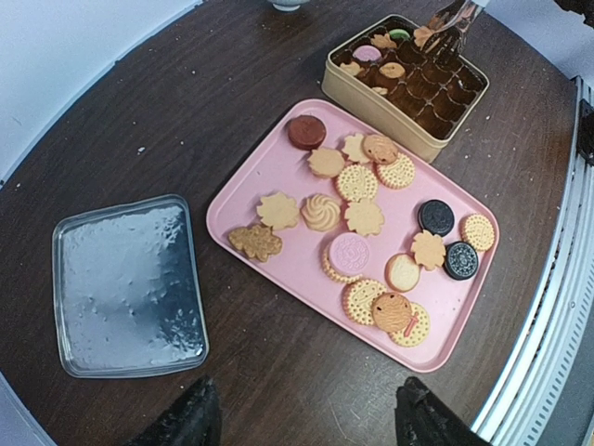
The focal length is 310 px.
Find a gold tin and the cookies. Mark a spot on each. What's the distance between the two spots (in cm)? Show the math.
Gold tin: pixel (371, 102), depth ≈ 34.4 cm
Cookies: pixel (364, 218), depth ≈ 32.9 cm
Gap in the image plane ≈ 14.0 cm
Depth gap = 34.4 - 32.9 = 1.5 cm
Distance = sqrt(gap in the image plane^2 + depth gap^2) = sqrt(14.0^2 + 1.5^2) = 14.1 cm
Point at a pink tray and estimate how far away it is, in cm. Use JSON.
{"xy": [268, 176], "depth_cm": 34.7}
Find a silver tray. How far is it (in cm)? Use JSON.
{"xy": [125, 279], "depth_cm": 30.0}
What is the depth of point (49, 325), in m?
0.275
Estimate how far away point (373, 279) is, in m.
0.322
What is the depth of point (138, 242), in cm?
31.3
